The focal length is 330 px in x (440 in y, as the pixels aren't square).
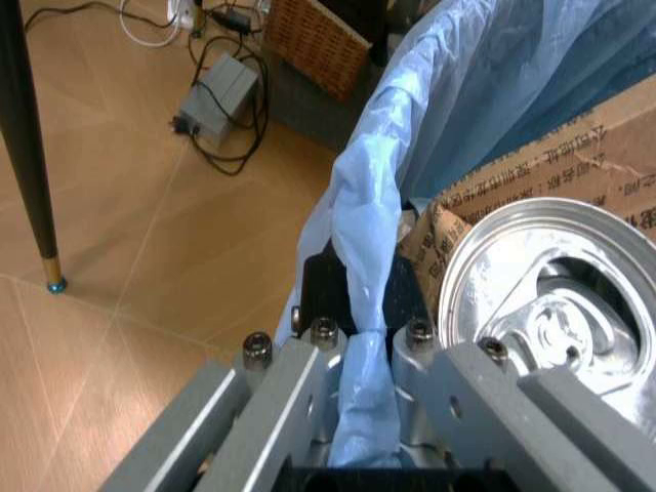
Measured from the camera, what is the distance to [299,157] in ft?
3.503

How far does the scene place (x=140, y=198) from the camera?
2.763 ft

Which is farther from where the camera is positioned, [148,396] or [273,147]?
[273,147]

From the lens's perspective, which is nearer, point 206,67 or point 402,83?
point 402,83

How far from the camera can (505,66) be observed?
0.184 metres

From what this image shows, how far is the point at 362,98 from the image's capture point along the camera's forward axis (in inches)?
43.53

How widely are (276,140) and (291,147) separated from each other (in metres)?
0.051

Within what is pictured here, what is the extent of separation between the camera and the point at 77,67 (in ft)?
3.054

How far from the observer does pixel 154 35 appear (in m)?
1.068

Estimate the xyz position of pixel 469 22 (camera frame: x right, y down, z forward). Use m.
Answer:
(0.071, -0.083, 0.161)

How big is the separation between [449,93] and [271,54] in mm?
1112

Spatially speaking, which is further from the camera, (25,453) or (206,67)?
(206,67)

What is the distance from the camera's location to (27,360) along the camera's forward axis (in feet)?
2.105

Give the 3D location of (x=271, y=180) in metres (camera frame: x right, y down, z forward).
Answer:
(-0.163, -0.150, 0.995)

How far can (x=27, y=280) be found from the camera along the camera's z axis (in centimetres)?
69.4

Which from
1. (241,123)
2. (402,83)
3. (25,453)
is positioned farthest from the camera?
(241,123)

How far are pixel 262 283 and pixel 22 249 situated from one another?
523 mm

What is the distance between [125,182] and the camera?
0.845m

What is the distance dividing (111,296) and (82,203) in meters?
0.201

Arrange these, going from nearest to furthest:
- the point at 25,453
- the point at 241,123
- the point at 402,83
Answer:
1. the point at 402,83
2. the point at 25,453
3. the point at 241,123

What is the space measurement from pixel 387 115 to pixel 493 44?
0.334 feet

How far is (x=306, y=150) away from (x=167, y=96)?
1.433 feet

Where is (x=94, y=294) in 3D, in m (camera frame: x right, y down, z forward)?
(-0.510, 0.078, 0.726)
